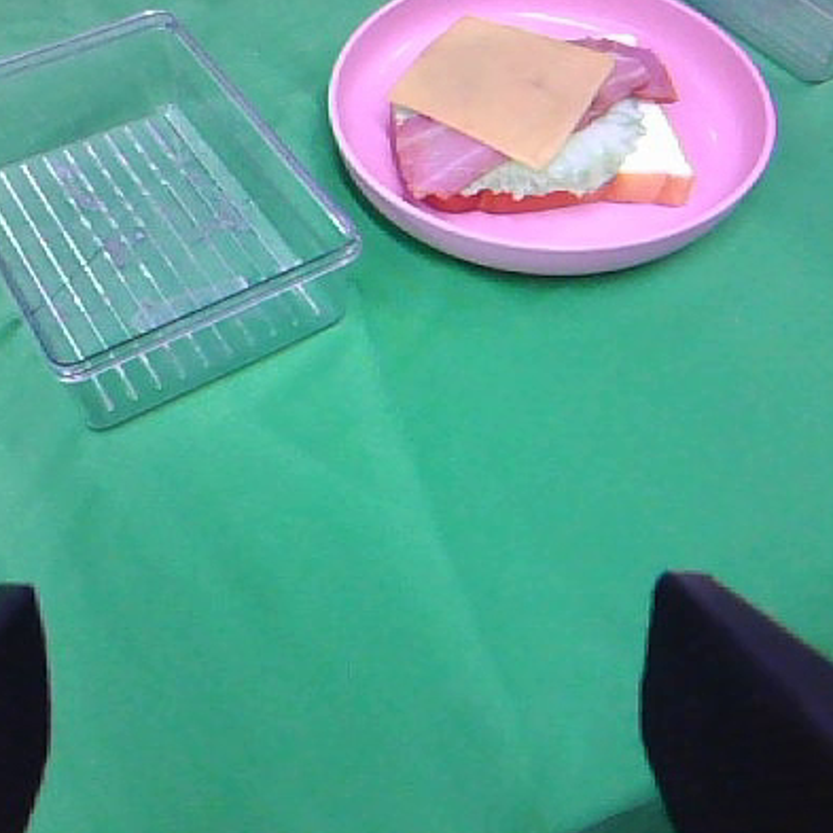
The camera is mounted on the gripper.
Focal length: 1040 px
(1) Operator question: is the sandwich at (511, 117) to the gripper's left in this view?
Solution: nope
(2) As viewed from the wrist camera, by how much is the sandwich at (511, 117) above or below the gripper's line (cm)?
Solution: 1.2 centimeters up
(3) What's the remaining forward stroke to the sandwich at (511, 117) (cm)?
Solution: 39.9 centimeters
